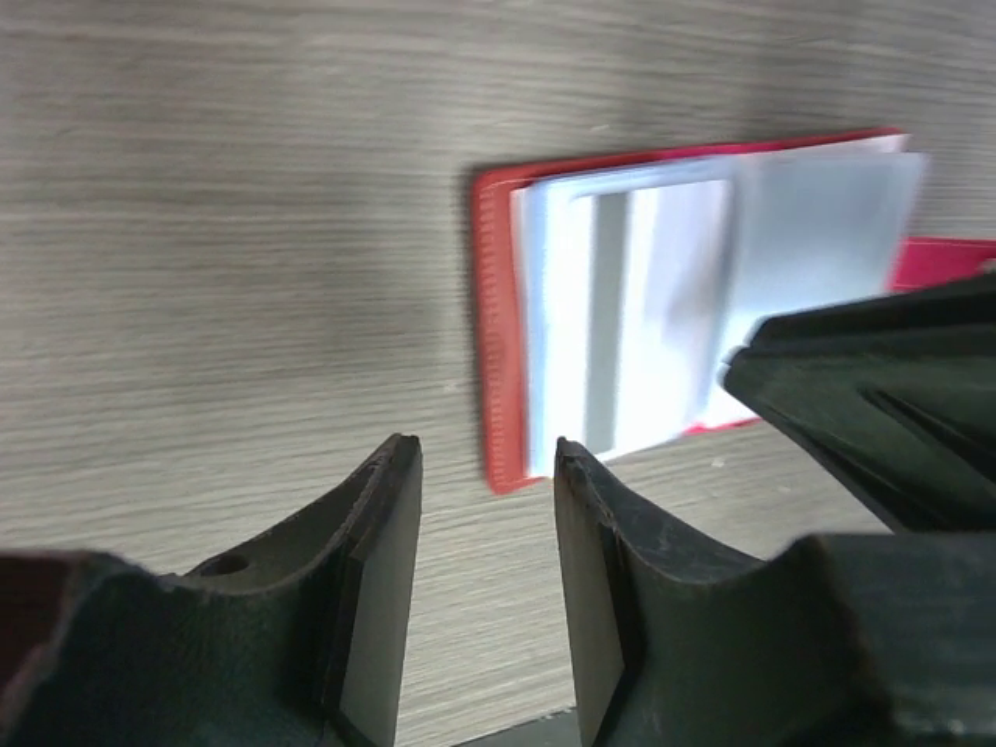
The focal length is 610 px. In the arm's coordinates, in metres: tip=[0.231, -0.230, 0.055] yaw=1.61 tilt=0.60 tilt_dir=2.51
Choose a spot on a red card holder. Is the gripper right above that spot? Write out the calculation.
Red card holder: at (492, 232)
Where the gripper would land: (433, 387)
Offset right in the picture ≈ 0.017 m
Offset up in the picture ≈ 0.046 m
Picture right, in the arm's axes = (cos(yaw), sin(yaw)) = (cos(1.61), sin(1.61)) = (-0.039, 0.999)
Picture up, in the arm's axes = (-sin(yaw), cos(yaw)) = (-0.999, -0.039)
Move = offset right · picture right + offset up · picture up = 0.017 · (-0.039, 0.999) + 0.046 · (-0.999, -0.039) = (-0.047, 0.015) m
New position = tip + move = (0.231, -0.230) + (-0.047, 0.015) = (0.184, -0.215) m
Length of the move = √((-0.047)² + 0.015²) = 0.049 m
Lined up (within 0.02 m)? 0.049 ≥ 0.02, so no
